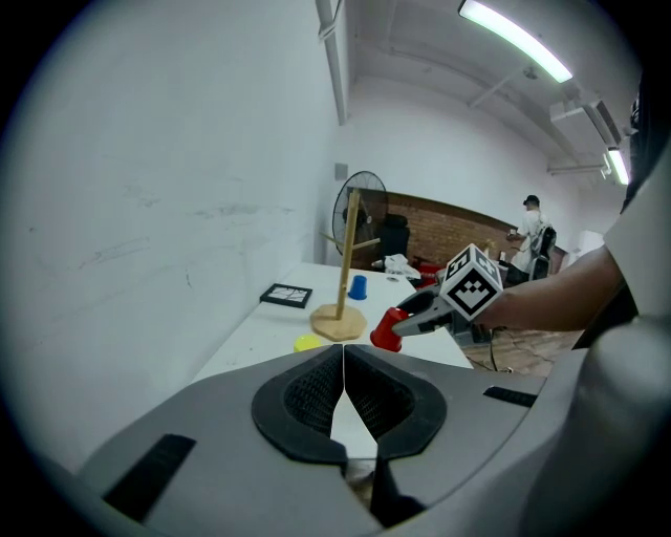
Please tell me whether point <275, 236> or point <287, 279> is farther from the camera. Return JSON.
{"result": "point <287, 279>"}
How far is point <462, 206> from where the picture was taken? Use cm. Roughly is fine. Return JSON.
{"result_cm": 180}
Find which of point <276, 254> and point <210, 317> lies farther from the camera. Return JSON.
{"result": "point <276, 254>"}
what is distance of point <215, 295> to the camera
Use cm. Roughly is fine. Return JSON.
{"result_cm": 29}
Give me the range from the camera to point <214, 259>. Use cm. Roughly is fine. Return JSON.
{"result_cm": 28}
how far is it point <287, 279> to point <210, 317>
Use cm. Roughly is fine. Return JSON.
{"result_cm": 40}
